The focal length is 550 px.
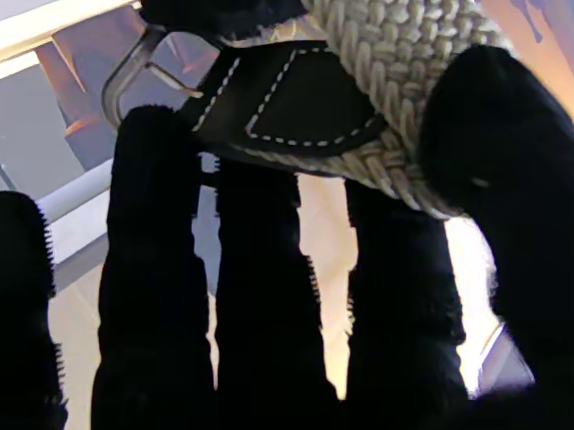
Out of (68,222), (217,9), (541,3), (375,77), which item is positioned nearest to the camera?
(375,77)

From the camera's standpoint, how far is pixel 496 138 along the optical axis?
0.256 ft

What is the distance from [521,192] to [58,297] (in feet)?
1.181

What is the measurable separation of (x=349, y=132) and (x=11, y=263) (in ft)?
0.233

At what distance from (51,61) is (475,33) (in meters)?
0.370

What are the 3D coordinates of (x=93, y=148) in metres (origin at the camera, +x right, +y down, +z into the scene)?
(-0.146, -0.050, 0.397)

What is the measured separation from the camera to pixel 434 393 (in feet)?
0.367

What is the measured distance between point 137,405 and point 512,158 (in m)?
0.070

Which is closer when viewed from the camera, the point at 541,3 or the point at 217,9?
the point at 217,9

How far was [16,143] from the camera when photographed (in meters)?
0.365

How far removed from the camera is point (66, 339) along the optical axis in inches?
14.66

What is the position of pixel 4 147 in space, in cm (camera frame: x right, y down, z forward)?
(-19.5, -4.7, 36.0)

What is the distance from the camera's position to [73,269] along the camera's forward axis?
0.379 meters

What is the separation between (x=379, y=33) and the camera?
90 mm

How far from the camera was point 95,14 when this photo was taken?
409mm

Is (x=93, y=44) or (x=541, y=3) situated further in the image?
(x=541, y=3)

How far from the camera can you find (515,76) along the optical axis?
0.084 meters

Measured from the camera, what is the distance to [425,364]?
0.383 feet

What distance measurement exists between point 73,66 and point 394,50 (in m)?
0.363

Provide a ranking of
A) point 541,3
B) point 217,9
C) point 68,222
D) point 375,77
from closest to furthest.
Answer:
point 375,77 → point 217,9 → point 68,222 → point 541,3

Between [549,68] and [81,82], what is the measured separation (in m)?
0.747

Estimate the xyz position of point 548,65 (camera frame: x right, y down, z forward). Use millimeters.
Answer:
(408, -237, 865)

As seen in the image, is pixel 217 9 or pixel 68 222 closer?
pixel 217 9
